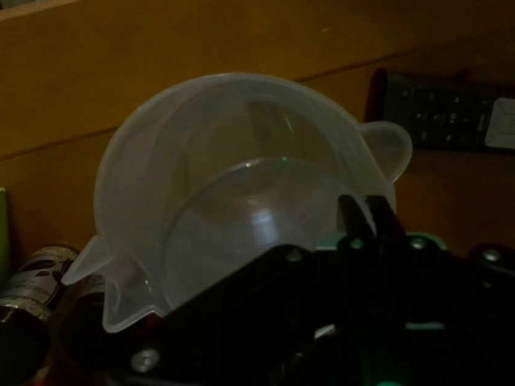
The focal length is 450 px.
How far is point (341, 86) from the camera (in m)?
0.31
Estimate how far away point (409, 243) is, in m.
0.13
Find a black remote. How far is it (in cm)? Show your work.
Location: (506, 120)
Edge pixels: (497, 152), (504, 86)
Span in pixels = sqrt((504 - 497)^2 + (152 - 86)^2) = 66 px
Physical span ≈ 4.4 cm
Distance = focal length * physical span / span in pixels = 450 * 4.4 / 66 = 30.0 cm
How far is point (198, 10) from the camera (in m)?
0.28
